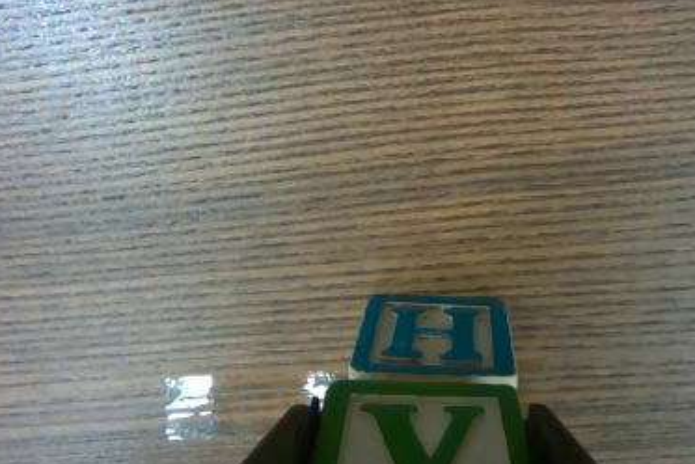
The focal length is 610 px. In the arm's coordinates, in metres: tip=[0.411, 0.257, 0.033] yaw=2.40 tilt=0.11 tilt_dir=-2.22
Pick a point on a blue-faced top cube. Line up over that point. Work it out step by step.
Blue-faced top cube: pixel (433, 336)
Going straight down, the gripper lands at: (419, 434)
Gap right in the picture ≈ 0.002 m
Gap up in the picture ≈ 0.007 m
Picture right, in the arm's axes = (cos(yaw), sin(yaw)) = (cos(2.40), sin(2.40)) = (-0.737, 0.675)
Picture up, in the arm's axes = (-sin(yaw), cos(yaw)) = (-0.675, -0.737)
Move = gap right · picture right + gap up · picture up = 0.002 · (-0.737, 0.675) + 0.007 · (-0.675, -0.737) = (-0.006, -0.004) m
Target = tip + move = (0.411, 0.257) + (-0.006, -0.004) = (0.405, 0.253) m
Distance to move = √((-0.006)² + (-0.004)²) = 0.007 m
Already lined up (within 0.02 m)? 0.007 < 0.02, so yes
